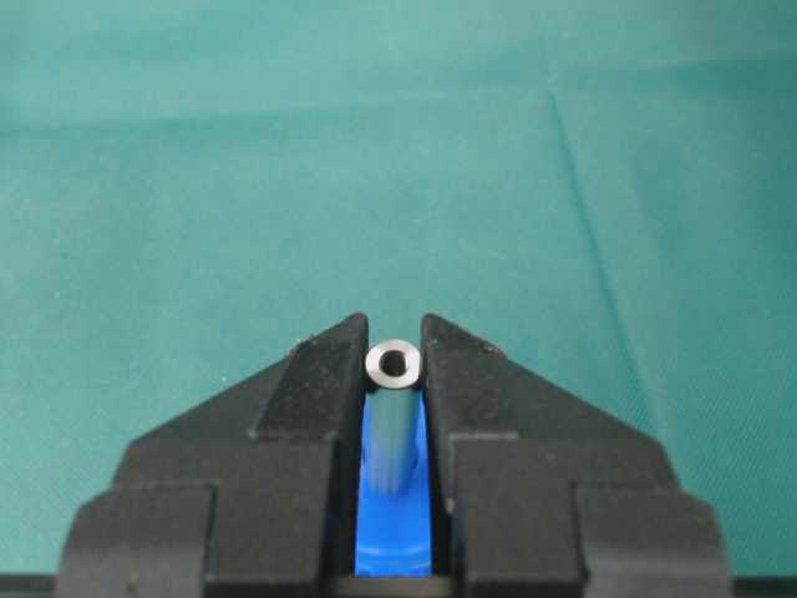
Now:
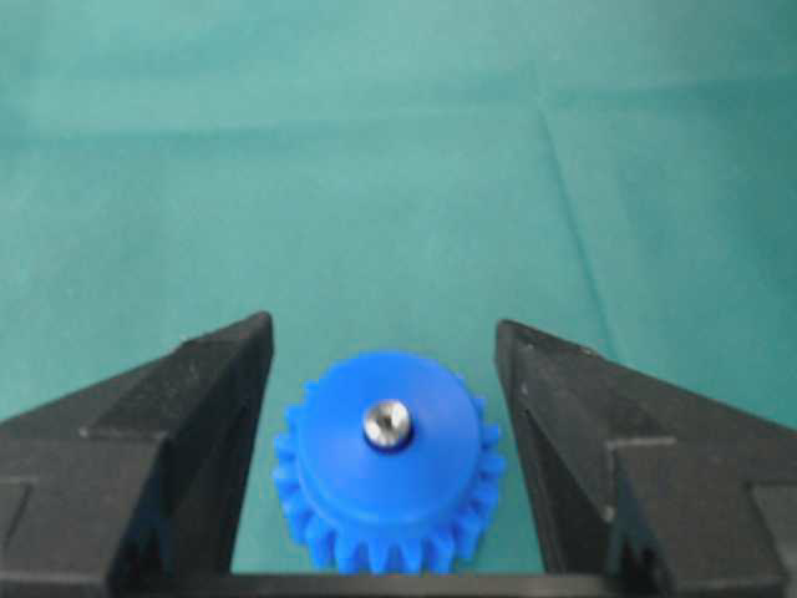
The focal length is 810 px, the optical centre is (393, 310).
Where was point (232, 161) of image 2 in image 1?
[226, 151]
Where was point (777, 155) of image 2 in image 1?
out of view
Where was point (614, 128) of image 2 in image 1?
[629, 111]
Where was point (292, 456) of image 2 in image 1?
hidden
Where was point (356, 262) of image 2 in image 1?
[357, 259]
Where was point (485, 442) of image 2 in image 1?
hidden
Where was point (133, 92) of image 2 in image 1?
[122, 78]
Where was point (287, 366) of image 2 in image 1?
hidden
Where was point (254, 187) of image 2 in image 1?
[249, 179]
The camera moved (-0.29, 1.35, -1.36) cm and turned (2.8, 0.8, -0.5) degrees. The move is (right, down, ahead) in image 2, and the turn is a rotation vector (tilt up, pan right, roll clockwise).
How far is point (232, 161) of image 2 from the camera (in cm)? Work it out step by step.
Same point in image 1: (226, 151)
Lens distortion: small
Corrected for the turn = (226, 151) rotated by (-2.8, -0.8, 0.5) degrees = (217, 190)
Shift in y = 190 − 161 = 29 px
Pixels from centre = 190 − 310 = -120 px
Depth = (focal length × move down − pixels from centre × move ahead) / shift = (810 × 1.35 − (-120) × (-1.36)) / 29 = (1093.5 − 163.2) / 29 = 930.3 / 29 = 32.1 cm
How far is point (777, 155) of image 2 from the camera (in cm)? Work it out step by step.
Same point in image 1: out of view, so can't triangulate
Estimated depth ≈ 32.6 cm
